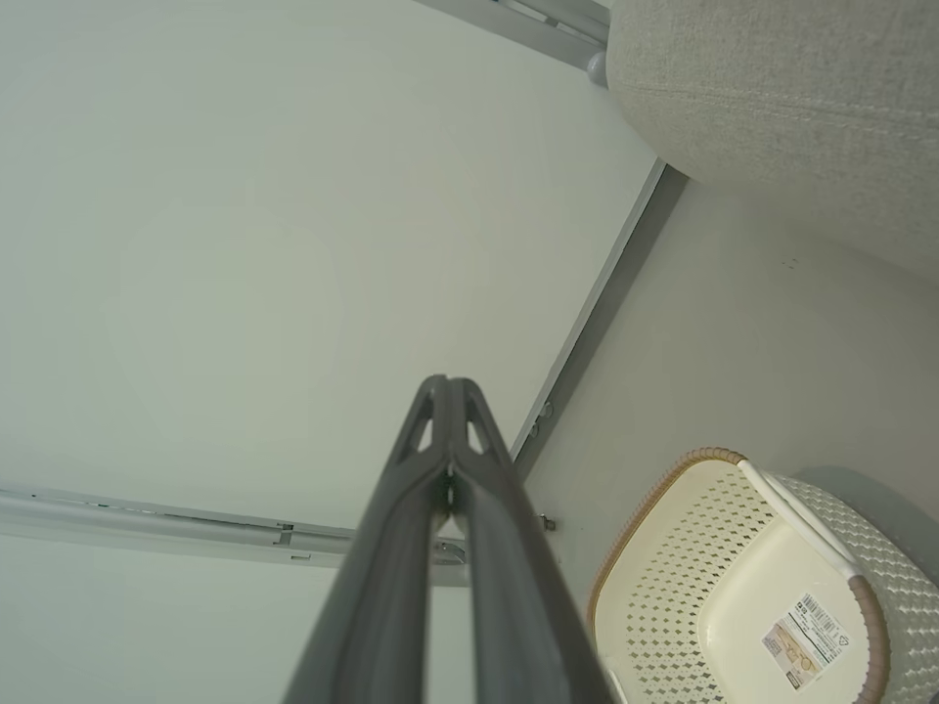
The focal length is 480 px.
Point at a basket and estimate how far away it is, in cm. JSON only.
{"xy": [659, 507], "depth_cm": 48.2}
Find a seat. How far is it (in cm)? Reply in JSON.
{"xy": [833, 118], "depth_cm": 20.0}
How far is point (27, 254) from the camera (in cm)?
69.3
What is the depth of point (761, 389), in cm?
55.8
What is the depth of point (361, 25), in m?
0.60
